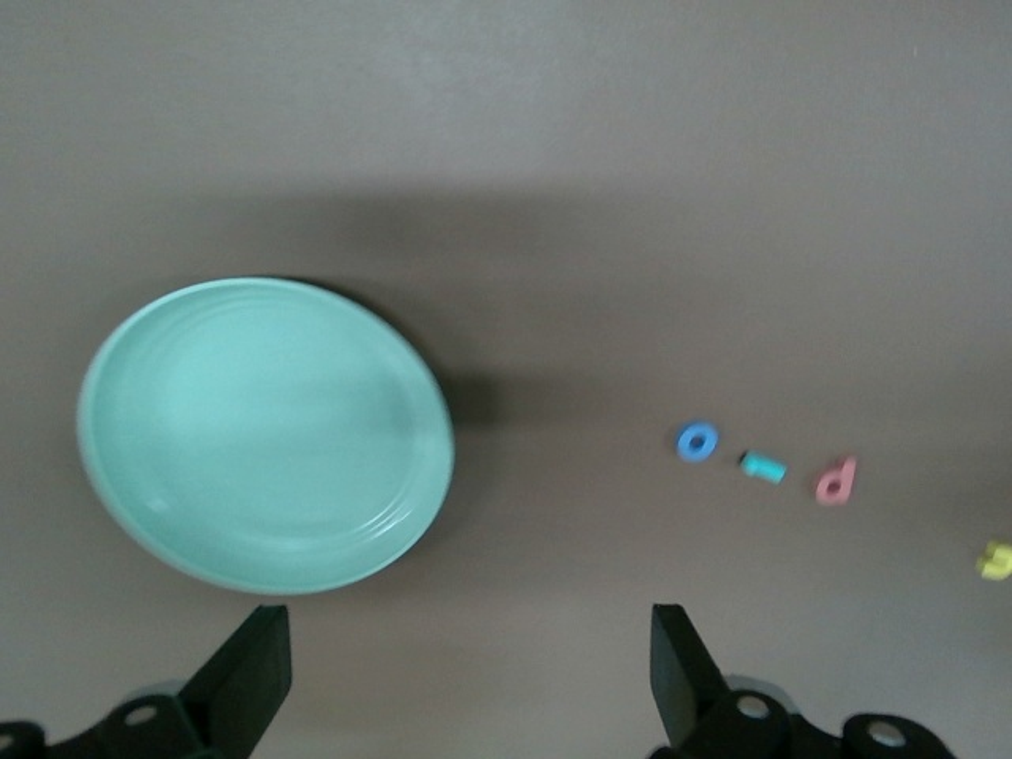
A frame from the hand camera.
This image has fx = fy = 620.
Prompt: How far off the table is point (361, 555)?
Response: Its height is 1.8 centimeters.

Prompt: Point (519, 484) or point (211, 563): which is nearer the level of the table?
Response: It's point (519, 484).

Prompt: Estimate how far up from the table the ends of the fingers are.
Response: The drop is 21.1 centimeters.

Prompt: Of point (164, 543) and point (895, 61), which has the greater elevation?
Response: Point (164, 543) is higher.

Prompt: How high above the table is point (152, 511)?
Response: It's 1.8 centimeters up.

